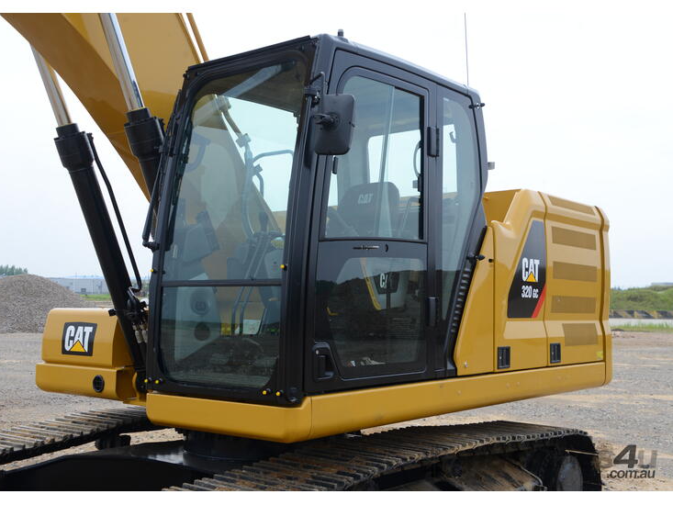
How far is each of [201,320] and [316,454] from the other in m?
0.97

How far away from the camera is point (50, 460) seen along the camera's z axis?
4.65 meters

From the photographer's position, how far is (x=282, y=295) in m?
3.39

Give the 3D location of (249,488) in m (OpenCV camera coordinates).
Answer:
(-0.41, 1.11, 3.42)

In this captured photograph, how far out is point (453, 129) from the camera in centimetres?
455

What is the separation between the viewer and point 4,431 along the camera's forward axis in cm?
514

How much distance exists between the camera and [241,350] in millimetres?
3567

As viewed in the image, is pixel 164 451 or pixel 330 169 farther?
pixel 164 451

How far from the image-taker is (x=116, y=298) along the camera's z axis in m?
4.34

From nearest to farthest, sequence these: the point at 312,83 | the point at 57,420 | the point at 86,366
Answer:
the point at 312,83, the point at 86,366, the point at 57,420

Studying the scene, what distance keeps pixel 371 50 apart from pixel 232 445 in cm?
227

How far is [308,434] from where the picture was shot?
10.9 ft

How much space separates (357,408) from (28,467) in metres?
2.45

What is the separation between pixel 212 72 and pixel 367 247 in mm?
1308

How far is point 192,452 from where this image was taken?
4.17 m

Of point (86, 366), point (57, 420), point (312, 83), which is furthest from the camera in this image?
point (57, 420)

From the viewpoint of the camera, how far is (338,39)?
366 cm

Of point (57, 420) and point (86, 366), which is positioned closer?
point (86, 366)

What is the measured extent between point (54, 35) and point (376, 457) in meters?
3.06

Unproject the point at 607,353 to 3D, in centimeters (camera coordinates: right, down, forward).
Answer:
(221, 82, 593)

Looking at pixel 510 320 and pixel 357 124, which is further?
pixel 510 320

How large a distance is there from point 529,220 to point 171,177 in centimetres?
251

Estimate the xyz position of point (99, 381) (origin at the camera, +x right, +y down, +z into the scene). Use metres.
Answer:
(-1.42, 0.77, 4.34)
